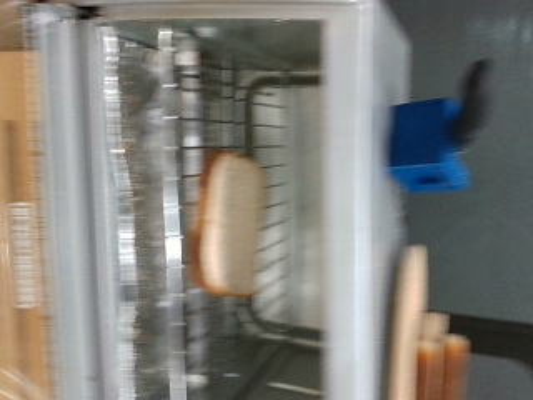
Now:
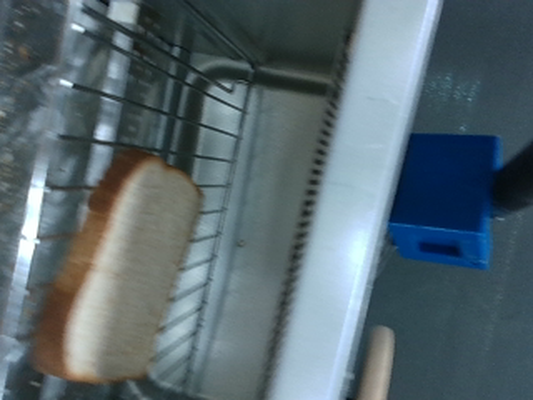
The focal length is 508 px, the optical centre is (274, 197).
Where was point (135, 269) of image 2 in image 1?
[231, 223]
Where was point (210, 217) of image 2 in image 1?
[276, 189]
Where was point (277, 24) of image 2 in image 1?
[290, 47]
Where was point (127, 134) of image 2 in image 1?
[207, 142]
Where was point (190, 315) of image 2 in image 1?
[276, 263]
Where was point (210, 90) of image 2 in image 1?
[255, 99]
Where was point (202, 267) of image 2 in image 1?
[277, 227]
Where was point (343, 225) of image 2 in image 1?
[343, 167]
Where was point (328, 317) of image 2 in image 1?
[345, 222]
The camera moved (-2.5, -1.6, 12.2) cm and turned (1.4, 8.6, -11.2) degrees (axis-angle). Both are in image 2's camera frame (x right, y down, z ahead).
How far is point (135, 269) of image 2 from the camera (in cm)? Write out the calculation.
Same point in image 1: (231, 223)
Lens distortion: small
Corrected for the turn = (231, 223) rotated by (-1.4, -8.6, 11.2) degrees = (147, 220)
Shift in y = 220 - 269 = -49 px
Pixels from centre = 220 - 197 = 23 px
Depth = (focal length * move down - pixels from centre * move ahead) / shift = (508 * (-1.6) - 23 * 12.2) / (-49) = (-812.8 - 280.6) / (-49) = -1093.4 / (-49) = 22.3 cm
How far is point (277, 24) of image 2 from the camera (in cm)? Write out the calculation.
Same point in image 1: (290, 47)
Lens distortion: small
Corrected for the turn = (290, 47) rotated by (-1.4, -8.6, 11.2) degrees = (242, 59)
Shift in x = 242 - 277 = -35 px
Pixels from centre = 242 - 274 = -32 px
Depth = (focal length * move right - pixels from centre * move ahead) / shift = (508 * (-2.5) - (-32) * 12.2) / (-35) = (-1270 - (-390.4)) / (-35) = -879.6 / (-35) = 25.1 cm
